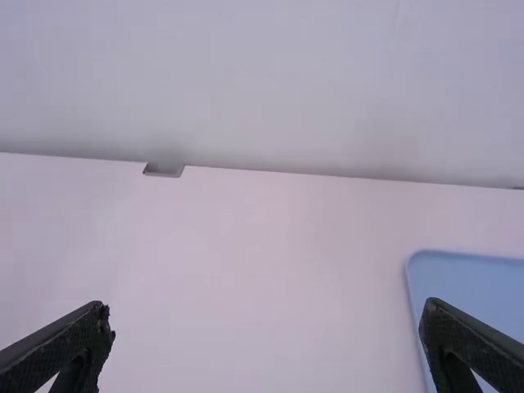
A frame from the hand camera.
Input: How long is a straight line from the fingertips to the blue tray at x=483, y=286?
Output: 0.379m, roughly.
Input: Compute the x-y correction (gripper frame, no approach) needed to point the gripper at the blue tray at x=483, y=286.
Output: Move the gripper 0.254m right and 0.178m down.
